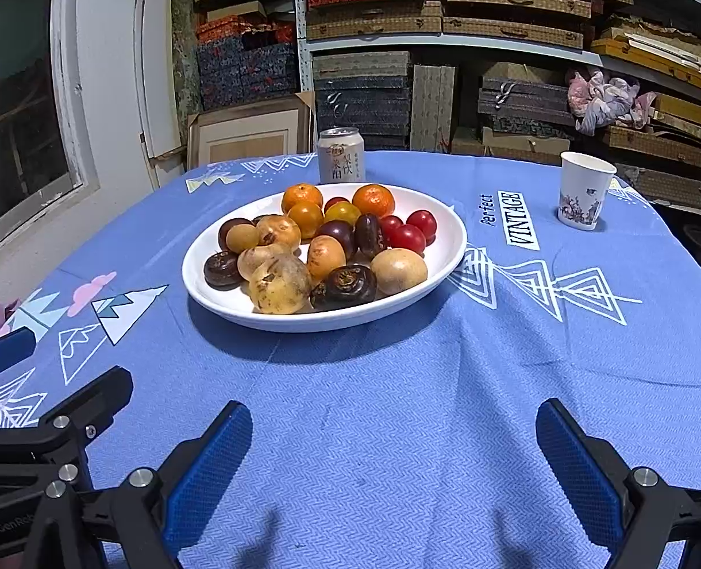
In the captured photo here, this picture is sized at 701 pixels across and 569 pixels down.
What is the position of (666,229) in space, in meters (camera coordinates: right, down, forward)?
(0.451, -0.089, 0.356)

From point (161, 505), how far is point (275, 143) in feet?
4.921

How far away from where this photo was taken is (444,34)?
1054 millimetres

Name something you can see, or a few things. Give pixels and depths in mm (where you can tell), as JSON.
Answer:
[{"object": "white plate", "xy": [451, 251]}, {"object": "paper cup", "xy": [584, 190], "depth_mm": 336}, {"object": "drink can", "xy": [340, 154], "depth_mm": 454}]

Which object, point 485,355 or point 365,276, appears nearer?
point 485,355

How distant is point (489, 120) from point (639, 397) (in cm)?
131.1

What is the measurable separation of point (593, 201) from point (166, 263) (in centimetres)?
51.0

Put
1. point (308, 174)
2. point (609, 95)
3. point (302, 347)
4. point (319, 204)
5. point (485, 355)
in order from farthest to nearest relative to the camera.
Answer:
point (609, 95) → point (308, 174) → point (319, 204) → point (302, 347) → point (485, 355)

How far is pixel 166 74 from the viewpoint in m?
1.304

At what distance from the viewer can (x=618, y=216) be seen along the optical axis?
1.278 ft

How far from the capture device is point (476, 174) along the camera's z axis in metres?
0.527

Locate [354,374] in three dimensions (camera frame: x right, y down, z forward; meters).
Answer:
(0.002, 0.058, 0.223)

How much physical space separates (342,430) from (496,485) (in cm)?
9.0

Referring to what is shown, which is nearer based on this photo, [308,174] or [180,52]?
[308,174]

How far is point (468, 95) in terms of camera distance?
1.254m

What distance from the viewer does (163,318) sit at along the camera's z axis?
294mm

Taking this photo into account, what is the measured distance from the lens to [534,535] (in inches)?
4.66

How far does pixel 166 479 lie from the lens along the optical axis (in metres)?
0.068
